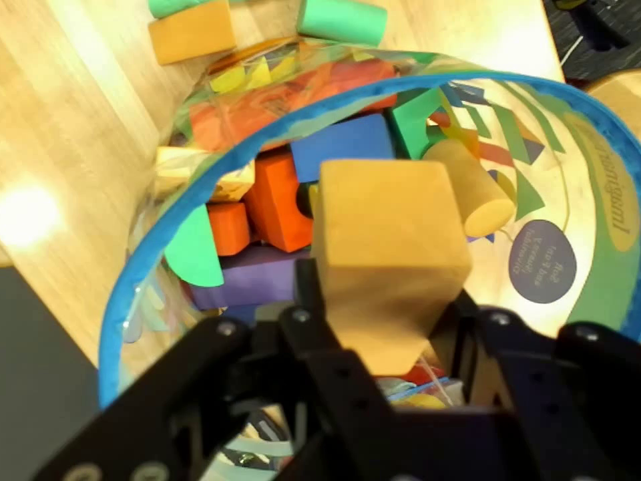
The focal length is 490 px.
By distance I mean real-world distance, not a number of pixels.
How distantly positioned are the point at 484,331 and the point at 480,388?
0.01 metres

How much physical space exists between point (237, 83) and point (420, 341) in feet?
0.86

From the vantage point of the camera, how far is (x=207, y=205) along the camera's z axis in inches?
15.88

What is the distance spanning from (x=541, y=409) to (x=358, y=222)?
6.5 cm

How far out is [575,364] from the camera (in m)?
0.12

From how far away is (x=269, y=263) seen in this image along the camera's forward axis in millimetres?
410

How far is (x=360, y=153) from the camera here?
0.37m

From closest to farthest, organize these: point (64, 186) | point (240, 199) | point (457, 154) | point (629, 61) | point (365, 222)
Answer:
point (365, 222), point (457, 154), point (240, 199), point (64, 186), point (629, 61)

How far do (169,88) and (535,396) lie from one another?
0.44 m

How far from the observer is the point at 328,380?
9.3 cm

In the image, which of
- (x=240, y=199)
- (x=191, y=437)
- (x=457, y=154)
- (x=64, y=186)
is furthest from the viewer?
(x=64, y=186)

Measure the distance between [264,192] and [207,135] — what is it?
9.7 centimetres

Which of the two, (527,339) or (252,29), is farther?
(252,29)

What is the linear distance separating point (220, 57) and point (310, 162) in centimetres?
16.5

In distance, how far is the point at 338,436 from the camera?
0.08 meters

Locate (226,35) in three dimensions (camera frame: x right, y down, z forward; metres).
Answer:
(-0.078, -0.169, 0.400)

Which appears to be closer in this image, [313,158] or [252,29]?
[313,158]

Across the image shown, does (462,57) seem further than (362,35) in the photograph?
Yes

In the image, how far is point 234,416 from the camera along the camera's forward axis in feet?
0.38

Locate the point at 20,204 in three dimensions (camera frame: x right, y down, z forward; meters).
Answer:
(-0.298, -0.035, 0.466)

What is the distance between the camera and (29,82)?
0.43 meters

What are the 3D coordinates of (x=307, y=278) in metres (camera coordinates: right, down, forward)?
(-0.004, 0.012, 0.150)

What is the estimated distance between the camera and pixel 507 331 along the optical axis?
0.12 metres
